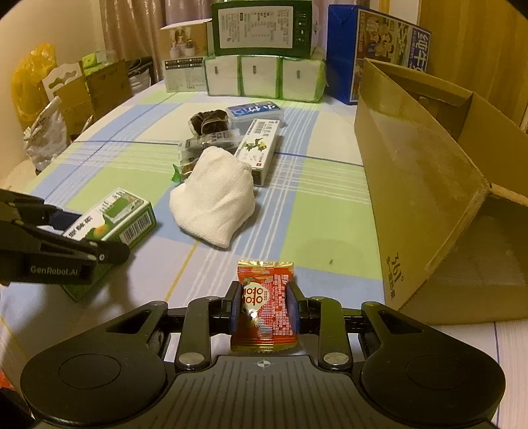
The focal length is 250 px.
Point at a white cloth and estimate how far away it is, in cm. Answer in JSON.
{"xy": [213, 203], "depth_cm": 21.7}
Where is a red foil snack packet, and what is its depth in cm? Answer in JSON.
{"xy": [264, 328], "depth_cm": 13.0}
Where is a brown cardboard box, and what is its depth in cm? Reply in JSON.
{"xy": [444, 160], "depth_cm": 10.2}
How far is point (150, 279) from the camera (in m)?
0.194
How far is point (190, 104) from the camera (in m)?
0.475
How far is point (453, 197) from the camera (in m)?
0.094
